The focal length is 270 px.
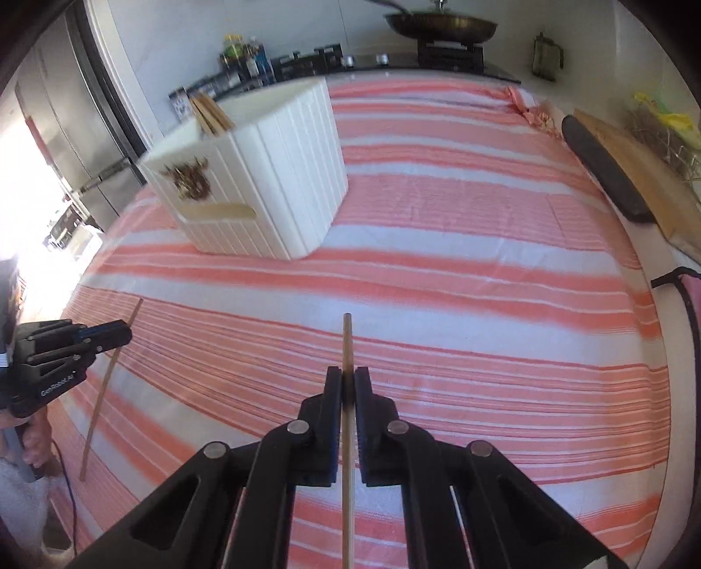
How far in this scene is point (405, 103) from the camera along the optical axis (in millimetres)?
395

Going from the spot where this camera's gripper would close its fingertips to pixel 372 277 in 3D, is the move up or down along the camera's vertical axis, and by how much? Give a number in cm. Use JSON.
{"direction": "up", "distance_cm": 5.6}

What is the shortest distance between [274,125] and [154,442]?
0.834ft

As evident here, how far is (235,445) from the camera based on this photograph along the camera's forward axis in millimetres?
153

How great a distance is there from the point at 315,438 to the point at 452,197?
0.814 feet

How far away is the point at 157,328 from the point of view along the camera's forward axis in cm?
22.0

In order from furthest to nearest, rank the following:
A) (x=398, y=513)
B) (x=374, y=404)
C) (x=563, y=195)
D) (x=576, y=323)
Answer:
(x=563, y=195), (x=576, y=323), (x=398, y=513), (x=374, y=404)

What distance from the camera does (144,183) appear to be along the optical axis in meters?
0.709

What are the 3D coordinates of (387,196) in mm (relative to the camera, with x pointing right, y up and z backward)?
(42, 106, -252)

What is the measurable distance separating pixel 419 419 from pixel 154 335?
9.77 inches

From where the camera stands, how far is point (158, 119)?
21.26 inches

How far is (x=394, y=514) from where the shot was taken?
0.118 m

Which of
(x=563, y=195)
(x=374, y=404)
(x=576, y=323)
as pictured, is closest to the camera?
(x=374, y=404)

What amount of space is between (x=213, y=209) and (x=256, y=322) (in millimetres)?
101

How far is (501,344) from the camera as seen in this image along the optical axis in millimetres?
159

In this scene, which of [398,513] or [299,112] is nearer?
[398,513]

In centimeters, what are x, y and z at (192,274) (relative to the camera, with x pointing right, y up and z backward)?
(-16.1, 3.0, -24.8)

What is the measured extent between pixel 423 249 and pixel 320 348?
11.4 centimetres

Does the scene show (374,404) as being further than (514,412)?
No

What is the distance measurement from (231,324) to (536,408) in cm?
23.3

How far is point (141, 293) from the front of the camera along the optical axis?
0.253m

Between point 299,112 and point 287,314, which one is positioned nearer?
point 299,112

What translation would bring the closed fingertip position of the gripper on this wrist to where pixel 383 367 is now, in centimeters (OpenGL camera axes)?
(2.3, -0.5, -3.9)

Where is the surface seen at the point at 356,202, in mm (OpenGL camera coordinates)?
(11, 100, -255)

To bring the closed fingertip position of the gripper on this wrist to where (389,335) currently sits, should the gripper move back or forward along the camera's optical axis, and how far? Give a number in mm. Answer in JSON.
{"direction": "forward", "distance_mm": 49}

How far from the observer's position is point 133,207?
411 mm

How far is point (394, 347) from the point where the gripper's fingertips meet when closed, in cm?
5.5
